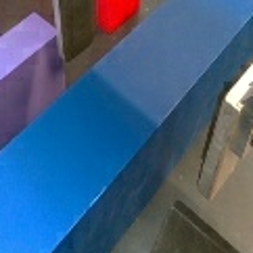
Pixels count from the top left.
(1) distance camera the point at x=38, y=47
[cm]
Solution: 16.0 centimeters
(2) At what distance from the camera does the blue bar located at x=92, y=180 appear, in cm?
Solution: 11.1 centimeters
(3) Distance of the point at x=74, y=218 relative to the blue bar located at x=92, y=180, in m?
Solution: 0.013 meters
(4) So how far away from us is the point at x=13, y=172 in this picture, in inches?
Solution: 4.4 inches
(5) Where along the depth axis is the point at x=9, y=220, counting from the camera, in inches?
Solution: 4.0 inches
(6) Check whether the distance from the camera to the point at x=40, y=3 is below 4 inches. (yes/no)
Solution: no
